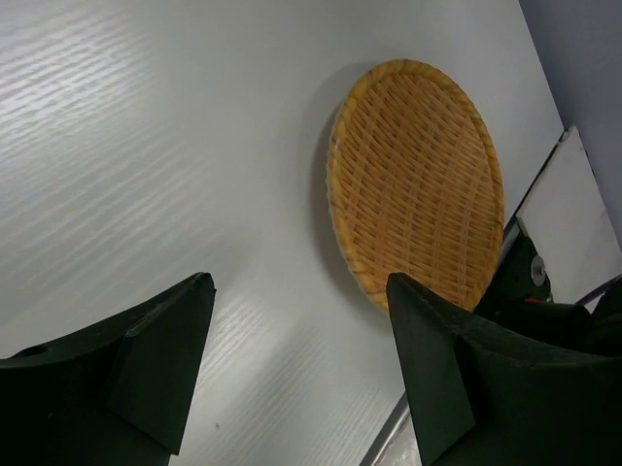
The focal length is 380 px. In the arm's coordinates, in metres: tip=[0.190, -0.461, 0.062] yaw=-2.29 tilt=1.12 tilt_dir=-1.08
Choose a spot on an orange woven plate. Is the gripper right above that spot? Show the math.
Orange woven plate: pixel (415, 188)
Going straight down, the gripper lands at: (245, 281)
Offset right in the picture ≈ 0.122 m
Offset up in the picture ≈ 0.063 m
Picture right, in the arm's axes = (cos(yaw), sin(yaw)) = (cos(-2.29), sin(-2.29)) = (-0.659, -0.752)
Picture up, in the arm's axes = (-sin(yaw), cos(yaw)) = (0.752, -0.659)
Move = offset right × picture right + offset up × picture up = 0.122 × (-0.659, -0.752) + 0.063 × (0.752, -0.659) = (-0.033, -0.133) m
Target = tip + move = (0.190, -0.461) + (-0.033, -0.133) = (0.157, -0.594) m
Distance to move = √((-0.033)² + (-0.133)²) = 0.137 m
Lined up (within 0.02 m)? 0.137 ≥ 0.02, so no
